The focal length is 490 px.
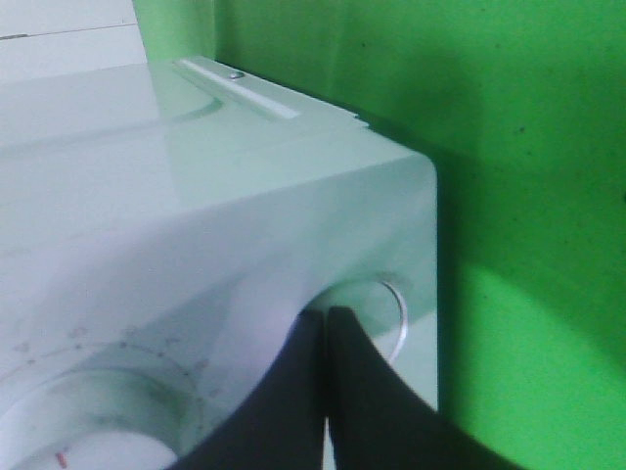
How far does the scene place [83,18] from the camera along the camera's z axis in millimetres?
676

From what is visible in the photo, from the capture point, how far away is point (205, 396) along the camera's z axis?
0.362 feet

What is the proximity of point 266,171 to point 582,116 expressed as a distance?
66 mm

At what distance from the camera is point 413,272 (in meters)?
0.124

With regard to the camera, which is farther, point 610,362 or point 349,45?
point 349,45

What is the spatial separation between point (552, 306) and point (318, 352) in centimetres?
5.8

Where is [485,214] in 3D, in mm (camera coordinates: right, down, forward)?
(45, -1, 127)

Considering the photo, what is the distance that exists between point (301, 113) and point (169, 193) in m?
0.070

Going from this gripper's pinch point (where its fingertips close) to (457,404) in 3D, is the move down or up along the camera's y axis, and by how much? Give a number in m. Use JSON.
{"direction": "down", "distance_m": 0.029}

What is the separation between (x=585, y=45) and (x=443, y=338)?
0.097 metres

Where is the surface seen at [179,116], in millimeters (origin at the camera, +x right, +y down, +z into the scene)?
(-45, -34, 166)

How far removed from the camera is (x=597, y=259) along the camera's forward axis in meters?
0.102

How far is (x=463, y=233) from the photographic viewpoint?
0.450 ft

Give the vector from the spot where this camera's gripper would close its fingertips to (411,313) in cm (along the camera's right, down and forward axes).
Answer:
(2.5, -0.6, 0.8)

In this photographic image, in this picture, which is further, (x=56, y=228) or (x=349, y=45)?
(x=349, y=45)

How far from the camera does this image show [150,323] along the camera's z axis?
0.326 ft

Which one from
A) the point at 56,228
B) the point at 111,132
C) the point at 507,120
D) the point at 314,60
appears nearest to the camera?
the point at 56,228

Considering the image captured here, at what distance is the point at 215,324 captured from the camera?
4.14 inches

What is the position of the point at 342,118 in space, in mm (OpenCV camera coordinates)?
(9, -31, 152)

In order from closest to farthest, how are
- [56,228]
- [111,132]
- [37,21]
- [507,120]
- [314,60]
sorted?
[56,228]
[507,120]
[111,132]
[314,60]
[37,21]

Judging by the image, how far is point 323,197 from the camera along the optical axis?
0.350 feet

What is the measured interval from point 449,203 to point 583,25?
58 mm

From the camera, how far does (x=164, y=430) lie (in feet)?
0.318

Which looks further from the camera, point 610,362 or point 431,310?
point 431,310

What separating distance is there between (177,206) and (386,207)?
4.7 centimetres

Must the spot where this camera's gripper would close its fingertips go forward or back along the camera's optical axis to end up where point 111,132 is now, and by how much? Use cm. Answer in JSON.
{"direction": "forward", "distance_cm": 2.9}

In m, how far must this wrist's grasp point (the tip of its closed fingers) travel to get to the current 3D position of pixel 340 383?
0.036
